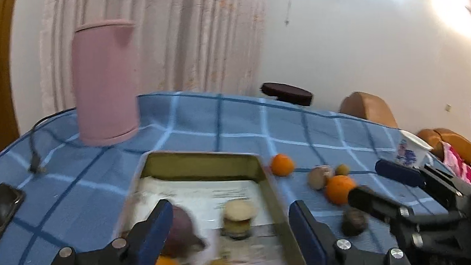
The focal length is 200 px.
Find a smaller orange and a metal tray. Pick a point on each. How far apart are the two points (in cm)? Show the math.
Smaller orange: at (283, 166), depth ≈ 30.0 cm
Metal tray: at (268, 262), depth ≈ 17.3 cm
Gap across the image ≈ 9.5 cm
Depth gap = 30.0 - 17.3 = 12.7 cm
Total distance = √(gap across the image² + depth gap²) = √(9.5² + 12.7²) = 15.9 cm
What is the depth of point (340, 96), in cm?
226.3
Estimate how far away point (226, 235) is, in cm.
19.9
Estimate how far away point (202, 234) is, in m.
0.196
